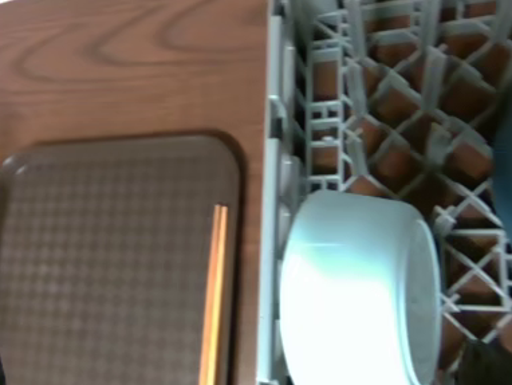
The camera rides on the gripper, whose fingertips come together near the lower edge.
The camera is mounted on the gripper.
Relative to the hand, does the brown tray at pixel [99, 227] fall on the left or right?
Left!

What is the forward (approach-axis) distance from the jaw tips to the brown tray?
13.0 in more.

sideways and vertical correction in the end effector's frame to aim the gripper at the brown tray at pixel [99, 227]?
It's 5.5 in left and 4.7 in down in the gripper's frame.

